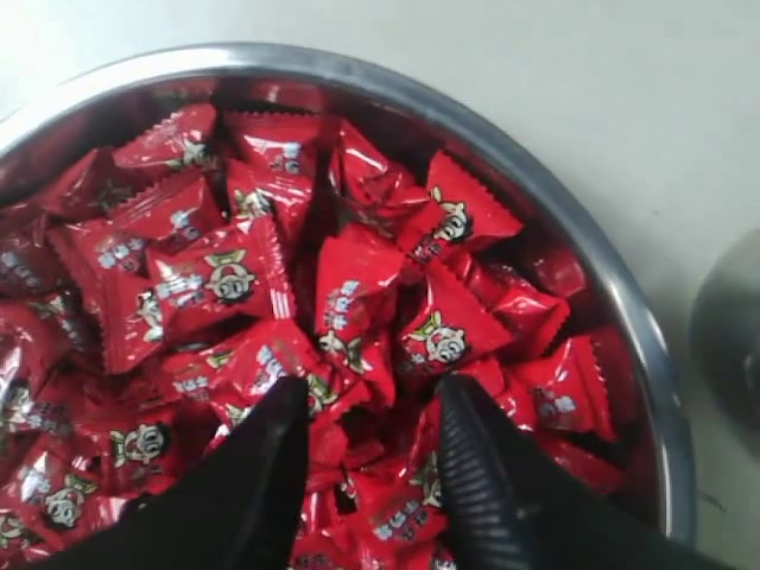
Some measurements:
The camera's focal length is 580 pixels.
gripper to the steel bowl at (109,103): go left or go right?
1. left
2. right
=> 1.
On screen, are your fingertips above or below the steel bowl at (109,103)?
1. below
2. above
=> 1.
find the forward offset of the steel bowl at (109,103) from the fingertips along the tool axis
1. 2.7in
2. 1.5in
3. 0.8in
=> 1.
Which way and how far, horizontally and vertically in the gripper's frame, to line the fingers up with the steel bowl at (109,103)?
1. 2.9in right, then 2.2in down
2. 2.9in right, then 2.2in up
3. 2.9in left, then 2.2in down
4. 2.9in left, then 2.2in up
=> 4.
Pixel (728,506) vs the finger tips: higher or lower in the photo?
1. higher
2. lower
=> 2.
